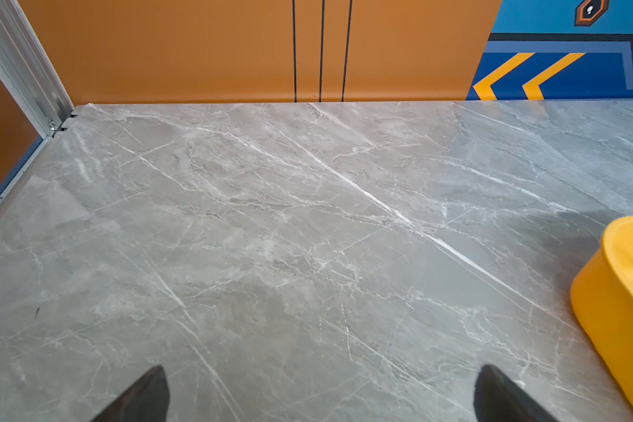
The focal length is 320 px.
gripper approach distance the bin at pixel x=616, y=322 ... 0.091 m
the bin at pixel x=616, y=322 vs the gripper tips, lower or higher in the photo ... higher
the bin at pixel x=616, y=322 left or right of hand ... right
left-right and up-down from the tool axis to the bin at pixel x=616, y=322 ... right by 0.195 m, down by 0.072 m
